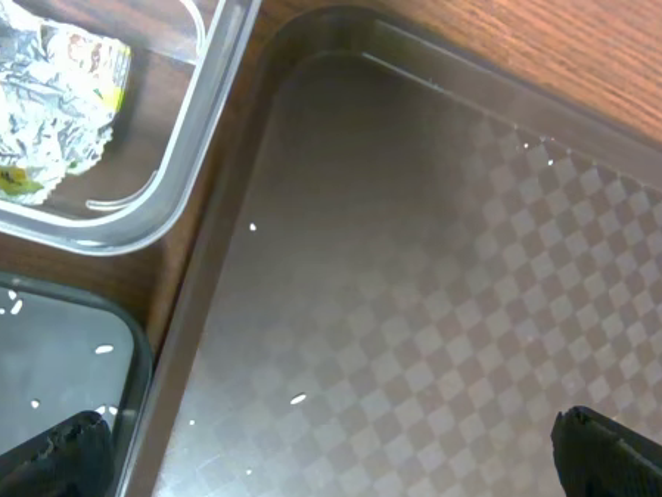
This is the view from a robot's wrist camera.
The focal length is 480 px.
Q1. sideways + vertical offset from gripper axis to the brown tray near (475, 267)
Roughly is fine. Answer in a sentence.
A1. Move the gripper 0.07 m to the right and 0.03 m down.

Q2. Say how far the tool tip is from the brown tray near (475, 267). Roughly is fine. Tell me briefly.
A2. My estimate: 0.16 m.

